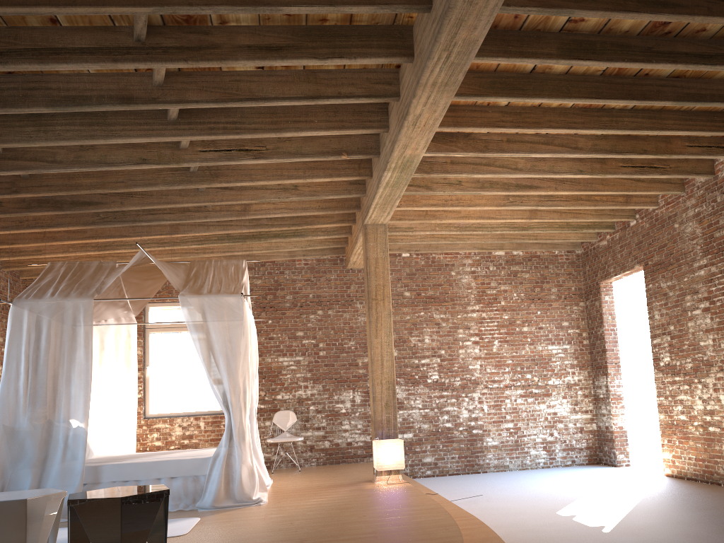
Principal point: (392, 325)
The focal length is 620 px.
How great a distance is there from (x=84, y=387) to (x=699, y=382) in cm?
710

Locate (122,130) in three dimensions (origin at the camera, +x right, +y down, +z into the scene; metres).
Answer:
(-2.28, -1.64, 5.25)

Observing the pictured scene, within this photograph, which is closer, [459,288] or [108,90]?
[108,90]

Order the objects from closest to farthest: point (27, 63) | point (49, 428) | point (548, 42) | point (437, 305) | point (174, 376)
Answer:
point (27, 63)
point (548, 42)
point (49, 428)
point (174, 376)
point (437, 305)

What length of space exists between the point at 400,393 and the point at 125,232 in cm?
474

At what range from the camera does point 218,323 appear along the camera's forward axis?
6.36 metres

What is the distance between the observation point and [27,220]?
7.27 metres

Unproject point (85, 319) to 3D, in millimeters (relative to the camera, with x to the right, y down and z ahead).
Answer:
(-3026, -54, 6129)

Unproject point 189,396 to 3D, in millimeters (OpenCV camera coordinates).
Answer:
(-3163, 1111, 9686)

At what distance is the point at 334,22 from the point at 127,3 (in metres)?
1.40

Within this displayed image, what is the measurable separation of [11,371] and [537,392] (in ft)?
25.0

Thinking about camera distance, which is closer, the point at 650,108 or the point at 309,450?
the point at 650,108

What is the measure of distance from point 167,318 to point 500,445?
5.75 m

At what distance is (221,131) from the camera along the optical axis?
5388 mm

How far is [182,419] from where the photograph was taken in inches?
376

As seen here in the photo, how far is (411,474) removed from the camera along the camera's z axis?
32.8ft

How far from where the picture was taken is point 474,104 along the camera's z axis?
579cm

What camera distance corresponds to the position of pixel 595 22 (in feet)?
15.1

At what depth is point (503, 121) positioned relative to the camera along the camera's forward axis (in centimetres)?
583

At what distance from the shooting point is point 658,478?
8.50 m

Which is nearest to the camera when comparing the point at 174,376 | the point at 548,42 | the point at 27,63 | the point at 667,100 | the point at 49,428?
the point at 27,63

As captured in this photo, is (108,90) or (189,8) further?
(108,90)

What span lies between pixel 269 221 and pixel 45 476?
159 inches
